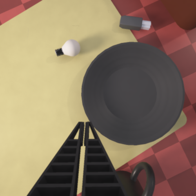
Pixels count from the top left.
1. So is the bulb at (69,48) further from the camera than 11 inches, would you say? Answer yes or no.
No.
2. how far apart the plug at (134,23) and the surface at (31,77)
Answer in inches.
7.6 inches.
3. depth from camera for the plate at (132,93)
Answer in inches.
9.4 inches.
4. Distance of the plug at (134,23) from the lens? Answer in inches.
9.2 inches.
5. Less than 21 inches from the camera: is that where the surface at (67,21) is? Answer yes or no.
Yes.
